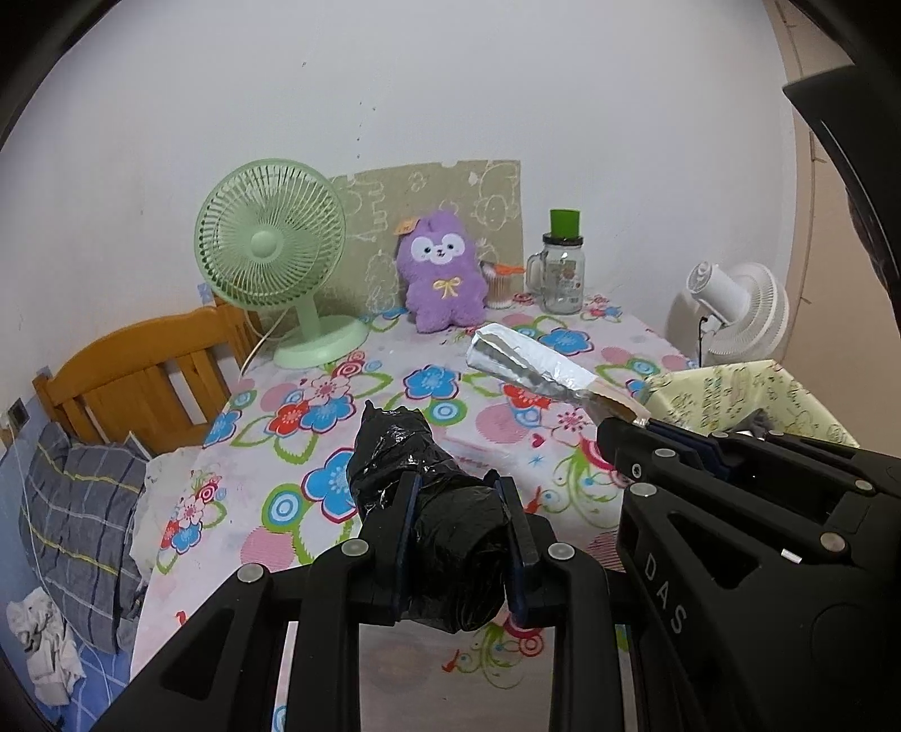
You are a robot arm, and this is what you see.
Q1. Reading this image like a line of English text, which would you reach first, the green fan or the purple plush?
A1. The green fan

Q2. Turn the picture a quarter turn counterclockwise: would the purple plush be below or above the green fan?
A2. Above

